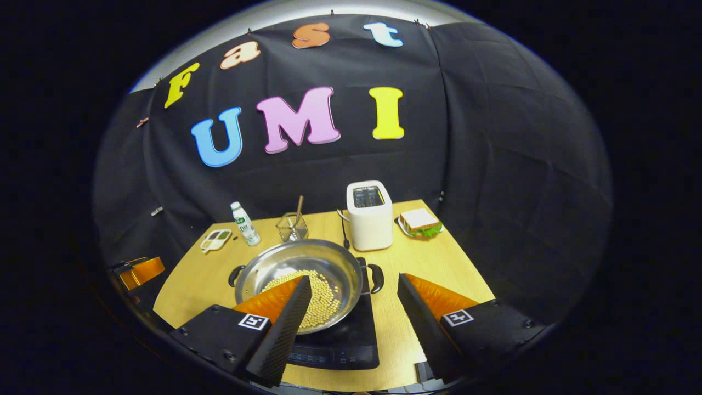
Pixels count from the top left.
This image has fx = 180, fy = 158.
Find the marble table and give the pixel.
Not found.
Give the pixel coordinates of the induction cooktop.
(351, 334)
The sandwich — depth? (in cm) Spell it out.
Fifty-four centimetres.
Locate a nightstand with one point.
Not in frame.
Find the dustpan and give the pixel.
Dustpan not visible.
